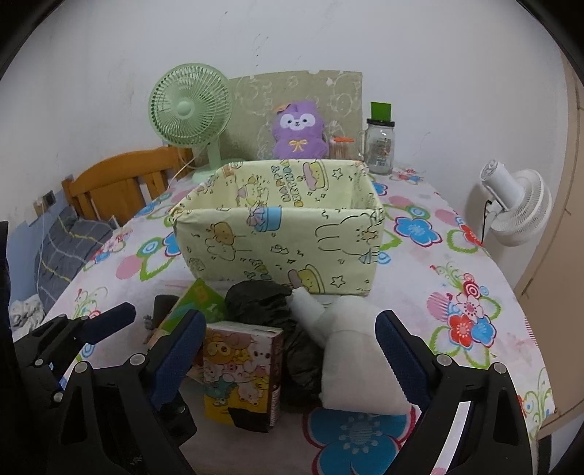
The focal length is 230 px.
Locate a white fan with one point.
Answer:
(518,205)

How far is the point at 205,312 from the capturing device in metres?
0.162

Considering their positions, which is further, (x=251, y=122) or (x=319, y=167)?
(x=251, y=122)

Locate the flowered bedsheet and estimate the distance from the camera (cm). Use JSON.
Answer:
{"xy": [456, 256], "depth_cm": 25.6}

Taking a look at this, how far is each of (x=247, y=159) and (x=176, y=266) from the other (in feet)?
1.668

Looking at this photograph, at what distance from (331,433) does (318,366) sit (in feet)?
0.181

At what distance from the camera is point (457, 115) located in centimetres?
47.2

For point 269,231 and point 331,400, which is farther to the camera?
point 269,231

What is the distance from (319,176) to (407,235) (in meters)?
0.156

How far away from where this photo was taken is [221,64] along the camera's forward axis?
1.599 feet

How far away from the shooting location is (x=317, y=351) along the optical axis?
15.4 cm

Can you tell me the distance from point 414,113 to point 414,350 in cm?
71.2

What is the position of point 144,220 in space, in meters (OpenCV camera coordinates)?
(-0.320, -0.066, 0.418)

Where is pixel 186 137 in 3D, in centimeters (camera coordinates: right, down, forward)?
(-24.4, -26.7, 44.2)

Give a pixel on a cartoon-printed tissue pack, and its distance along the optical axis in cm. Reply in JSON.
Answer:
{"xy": [241, 373], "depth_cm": 12.2}

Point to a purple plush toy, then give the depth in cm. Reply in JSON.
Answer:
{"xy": [298, 130], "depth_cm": 51.0}

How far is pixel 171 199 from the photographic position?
1.615 feet

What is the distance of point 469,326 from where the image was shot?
0.169m

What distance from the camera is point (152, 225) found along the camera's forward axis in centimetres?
39.0

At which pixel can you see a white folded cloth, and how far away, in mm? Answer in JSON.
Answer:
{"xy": [356, 360], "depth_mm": 131}

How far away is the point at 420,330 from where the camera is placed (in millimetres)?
180

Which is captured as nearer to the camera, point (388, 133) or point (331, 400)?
point (331, 400)

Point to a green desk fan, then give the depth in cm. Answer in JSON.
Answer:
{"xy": [190, 110], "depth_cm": 38.9}
